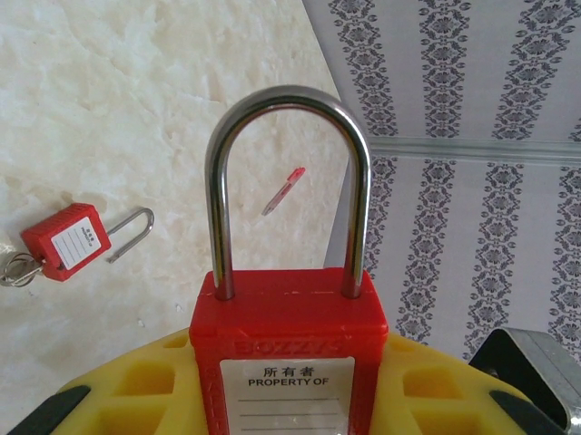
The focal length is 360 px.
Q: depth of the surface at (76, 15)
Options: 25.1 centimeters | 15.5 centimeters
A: 25.1 centimeters
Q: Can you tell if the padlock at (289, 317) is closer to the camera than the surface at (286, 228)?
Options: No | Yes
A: Yes
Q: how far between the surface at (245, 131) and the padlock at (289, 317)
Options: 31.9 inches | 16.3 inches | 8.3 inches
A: 16.3 inches
